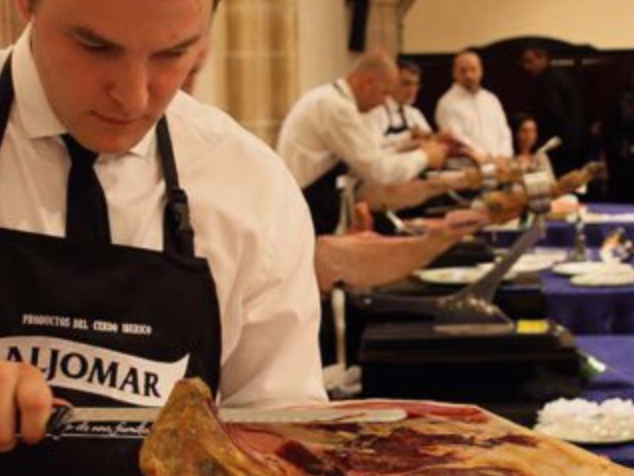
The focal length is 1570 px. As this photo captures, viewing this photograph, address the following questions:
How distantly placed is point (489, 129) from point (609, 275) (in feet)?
19.7

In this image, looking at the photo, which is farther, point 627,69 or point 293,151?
point 627,69

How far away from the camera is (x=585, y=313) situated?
545 centimetres

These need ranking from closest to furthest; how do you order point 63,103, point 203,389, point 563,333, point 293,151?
point 203,389 < point 63,103 < point 563,333 < point 293,151

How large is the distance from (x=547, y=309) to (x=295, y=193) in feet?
10.1

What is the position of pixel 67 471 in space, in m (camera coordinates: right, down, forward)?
(-0.26, 0.24, 1.63)

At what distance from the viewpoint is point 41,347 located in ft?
5.33

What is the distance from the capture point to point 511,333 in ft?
11.1

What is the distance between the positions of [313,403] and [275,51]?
7.63 metres

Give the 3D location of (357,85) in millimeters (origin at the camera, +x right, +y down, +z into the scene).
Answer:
(174, -664, 6835)

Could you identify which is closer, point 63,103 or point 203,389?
point 203,389

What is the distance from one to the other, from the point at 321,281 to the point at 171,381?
5.86 ft

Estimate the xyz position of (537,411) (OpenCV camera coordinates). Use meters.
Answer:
(0.46, 0.36, 3.29)

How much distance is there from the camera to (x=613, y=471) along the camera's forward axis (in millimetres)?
1386

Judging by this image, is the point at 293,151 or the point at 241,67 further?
the point at 241,67

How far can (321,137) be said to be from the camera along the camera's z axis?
6624 mm

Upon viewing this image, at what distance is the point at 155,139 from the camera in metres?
1.75

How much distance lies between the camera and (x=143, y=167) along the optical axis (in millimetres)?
1738

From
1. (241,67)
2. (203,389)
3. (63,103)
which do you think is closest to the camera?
(203,389)

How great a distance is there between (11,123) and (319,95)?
490cm

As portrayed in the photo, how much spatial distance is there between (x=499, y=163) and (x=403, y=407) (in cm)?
631

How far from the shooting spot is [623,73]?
17.2 meters

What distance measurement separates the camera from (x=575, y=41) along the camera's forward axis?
17891mm
